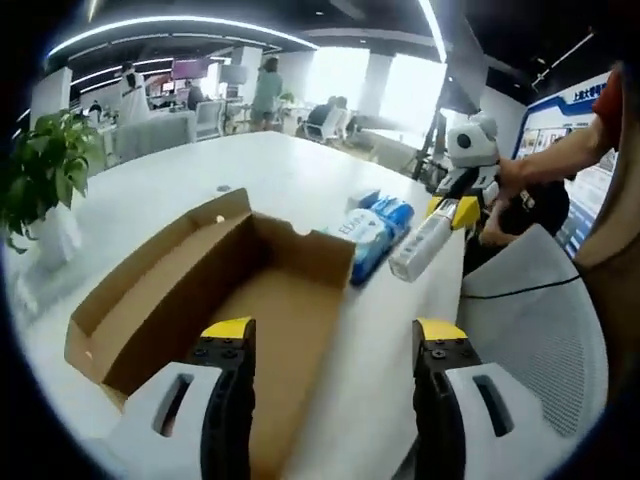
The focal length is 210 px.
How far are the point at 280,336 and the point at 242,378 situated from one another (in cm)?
18.5

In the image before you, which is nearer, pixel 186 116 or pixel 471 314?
pixel 471 314

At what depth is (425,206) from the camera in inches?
26.40

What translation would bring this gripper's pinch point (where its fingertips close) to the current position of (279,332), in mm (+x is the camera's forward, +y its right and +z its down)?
(110, -58, 72)

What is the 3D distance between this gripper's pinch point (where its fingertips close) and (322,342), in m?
0.139

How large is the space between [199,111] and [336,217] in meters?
2.742

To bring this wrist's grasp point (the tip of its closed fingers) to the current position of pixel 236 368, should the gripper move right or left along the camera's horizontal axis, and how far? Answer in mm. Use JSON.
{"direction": "left", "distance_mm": 31}

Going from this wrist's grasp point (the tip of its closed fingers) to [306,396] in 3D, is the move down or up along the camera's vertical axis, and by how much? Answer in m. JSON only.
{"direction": "down", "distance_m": 0.126}

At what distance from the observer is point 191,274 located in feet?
0.602

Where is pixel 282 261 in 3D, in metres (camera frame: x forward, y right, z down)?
(0.310, -0.070, 0.044)

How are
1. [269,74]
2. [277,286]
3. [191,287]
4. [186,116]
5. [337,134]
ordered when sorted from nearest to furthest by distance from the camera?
[191,287] → [277,286] → [186,116] → [269,74] → [337,134]

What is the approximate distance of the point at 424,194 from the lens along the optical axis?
0.777m

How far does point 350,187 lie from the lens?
2.166 ft

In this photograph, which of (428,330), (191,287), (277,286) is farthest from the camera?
(277,286)

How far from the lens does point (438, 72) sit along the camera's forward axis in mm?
3314

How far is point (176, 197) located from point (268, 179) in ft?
0.897

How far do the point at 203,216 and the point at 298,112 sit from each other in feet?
13.614

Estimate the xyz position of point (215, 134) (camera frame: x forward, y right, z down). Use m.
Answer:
(2.355, -1.540, -1.321)

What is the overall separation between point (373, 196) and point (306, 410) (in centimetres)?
44.8

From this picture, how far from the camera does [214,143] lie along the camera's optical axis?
2.784 feet

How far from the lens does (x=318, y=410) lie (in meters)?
0.164

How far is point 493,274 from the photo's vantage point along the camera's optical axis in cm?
31.2

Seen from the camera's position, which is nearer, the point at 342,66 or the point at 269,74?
the point at 269,74

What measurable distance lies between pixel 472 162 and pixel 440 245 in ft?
0.499

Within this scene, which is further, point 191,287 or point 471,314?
point 471,314

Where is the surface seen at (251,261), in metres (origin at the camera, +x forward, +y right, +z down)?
(0.305, -0.118, 0.045)

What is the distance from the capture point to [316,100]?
4.878 meters
